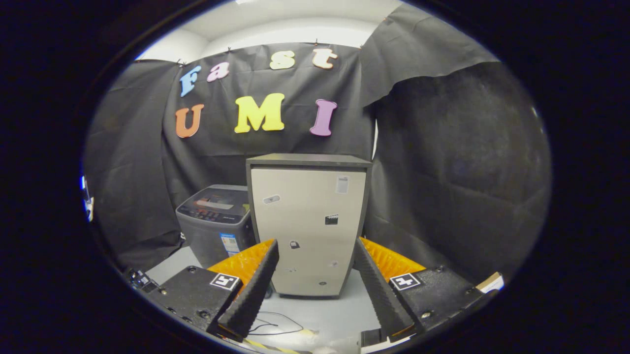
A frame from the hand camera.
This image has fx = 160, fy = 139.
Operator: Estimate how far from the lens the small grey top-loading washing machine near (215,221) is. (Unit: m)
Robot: about 0.468 metres
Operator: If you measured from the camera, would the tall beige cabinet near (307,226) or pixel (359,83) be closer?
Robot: the tall beige cabinet near (307,226)
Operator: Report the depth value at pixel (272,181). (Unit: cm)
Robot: about 46.2 centimetres
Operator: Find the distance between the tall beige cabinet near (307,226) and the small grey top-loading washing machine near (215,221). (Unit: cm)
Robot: about 34.1 centimetres
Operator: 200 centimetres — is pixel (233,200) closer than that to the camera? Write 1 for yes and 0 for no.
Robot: 1
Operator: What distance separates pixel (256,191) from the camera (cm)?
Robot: about 46.9 centimetres
